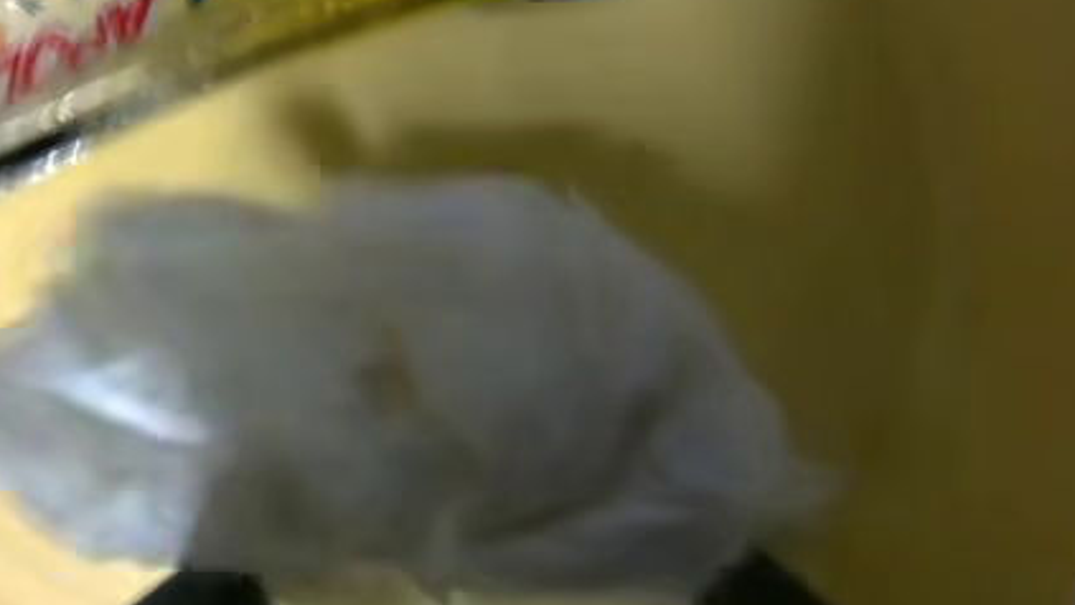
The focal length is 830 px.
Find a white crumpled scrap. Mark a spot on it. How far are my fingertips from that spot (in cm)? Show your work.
Where the fingertips would meet: pixel (473, 596), depth ≈ 9.5 cm
White crumpled scrap: pixel (407, 390), depth ≈ 8.5 cm
Forward = object depth - fingertip depth = 8.5 - 9.5 = -1.0 cm
Right of the fingertips ≈ -0.7 cm
Down from the fingertips ≈ -2.5 cm
Distance = sqrt(forward^2 + right^2 + down^2) = sqrt((-1.0)^2 + (-0.7)^2 + (-2.5)^2) = 2.8 cm
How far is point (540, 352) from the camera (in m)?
0.084
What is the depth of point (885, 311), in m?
0.090
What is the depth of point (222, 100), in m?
0.092
